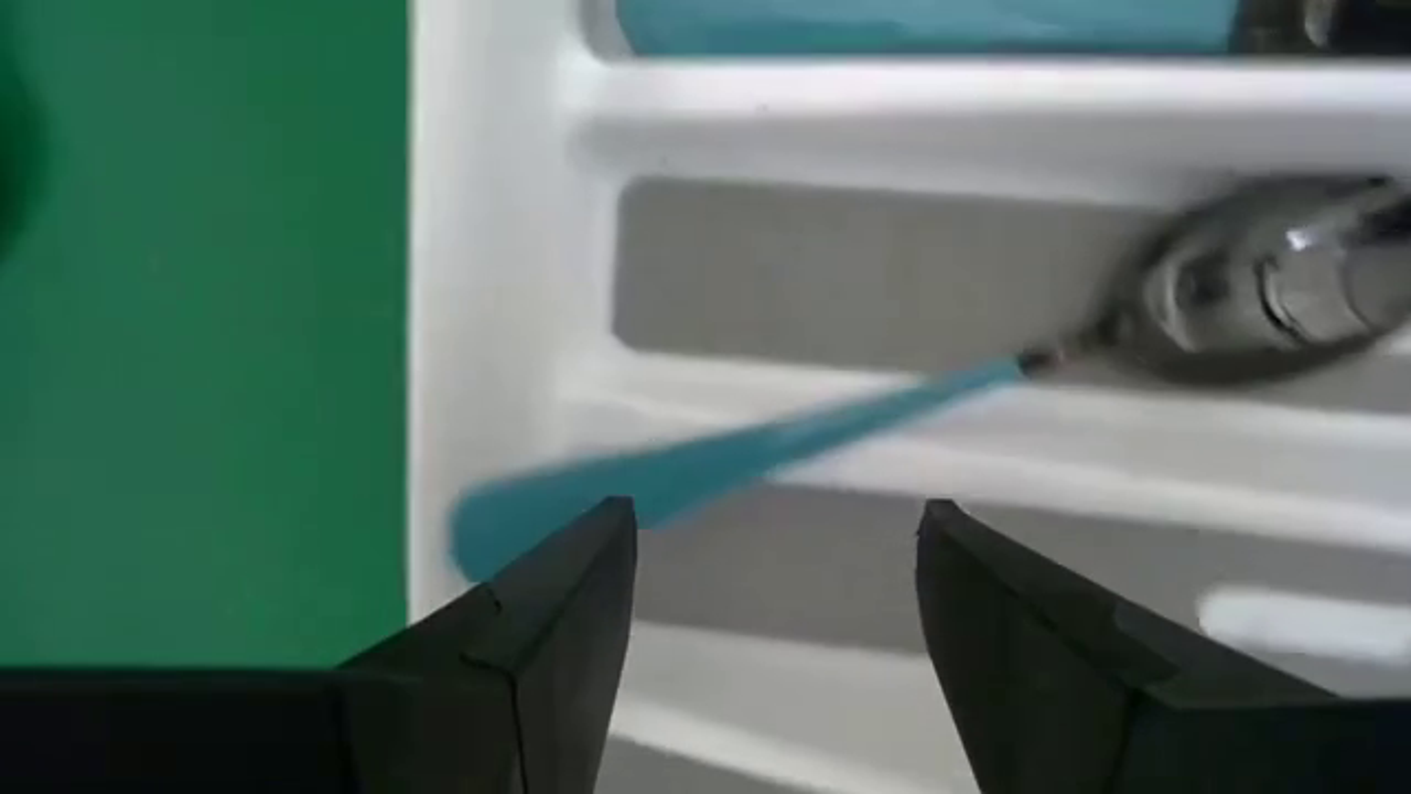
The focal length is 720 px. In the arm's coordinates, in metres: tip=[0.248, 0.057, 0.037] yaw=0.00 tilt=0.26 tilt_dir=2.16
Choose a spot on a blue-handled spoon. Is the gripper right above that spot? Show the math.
Blue-handled spoon: at (728, 451)
Spot straight below the gripper: (786, 467)
Error right in the picture ≈ -0.012 m
Error up in the picture ≈ 0.004 m
Picture right, in the arm's axes = (cos(yaw), sin(yaw)) = (cos(0.00), sin(0.00)) = (1.000, 0.000)
Picture up, in the arm's axes = (-sin(yaw), cos(yaw)) = (0.000, 1.000)
Move = error right × picture right + error up × picture up = -0.012 × (1.000, 0.000) + 0.004 × (0.000, 1.000) = (-0.012, 0.004) m
Goal = tip + move = (0.248, 0.057) + (-0.012, 0.004) = (0.236, 0.061) m
Length of the move = √((-0.012)² + 0.004²) = 0.013 m
Lined up (within 0.02 m)? 0.013 < 0.02, so yes
